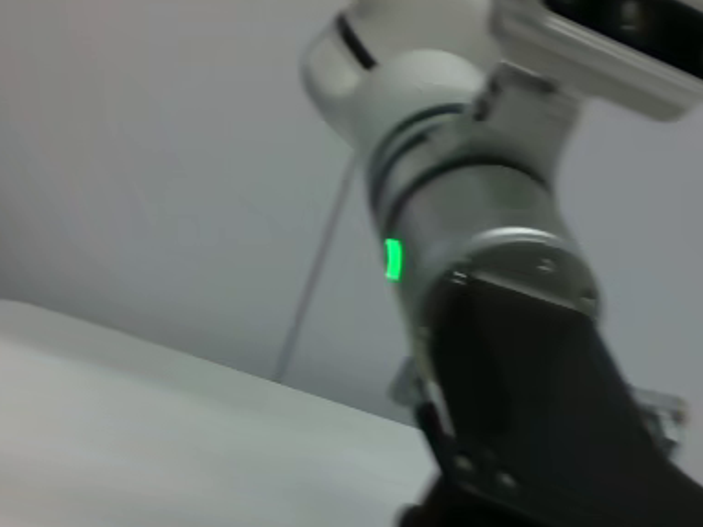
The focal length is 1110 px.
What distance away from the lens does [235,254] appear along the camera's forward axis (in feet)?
2.731

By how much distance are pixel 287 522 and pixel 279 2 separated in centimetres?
35.5

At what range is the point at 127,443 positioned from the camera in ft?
2.230

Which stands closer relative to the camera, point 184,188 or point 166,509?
point 166,509

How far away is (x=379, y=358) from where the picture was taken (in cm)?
85.9

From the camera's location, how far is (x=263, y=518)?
2.124ft

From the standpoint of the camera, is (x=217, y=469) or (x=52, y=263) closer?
(x=217, y=469)

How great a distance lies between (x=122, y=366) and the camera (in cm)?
78.5

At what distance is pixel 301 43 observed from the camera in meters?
0.789

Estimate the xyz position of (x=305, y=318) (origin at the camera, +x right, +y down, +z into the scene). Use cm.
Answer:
(-3.5, 4.2, 84.8)

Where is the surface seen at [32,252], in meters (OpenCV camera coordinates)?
(-0.230, -0.007, 0.827)

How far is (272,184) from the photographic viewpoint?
0.818m

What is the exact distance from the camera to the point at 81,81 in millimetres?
793

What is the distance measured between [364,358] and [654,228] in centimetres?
24.2

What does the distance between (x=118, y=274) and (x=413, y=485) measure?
0.882 feet

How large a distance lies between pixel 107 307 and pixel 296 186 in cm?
16.8

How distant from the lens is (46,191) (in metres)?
0.815

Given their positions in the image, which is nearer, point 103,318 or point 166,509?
point 166,509

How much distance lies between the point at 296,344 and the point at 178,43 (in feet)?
0.772

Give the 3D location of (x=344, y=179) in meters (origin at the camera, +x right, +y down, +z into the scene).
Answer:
(-0.005, -0.062, 0.819)

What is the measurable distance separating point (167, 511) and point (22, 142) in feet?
1.029
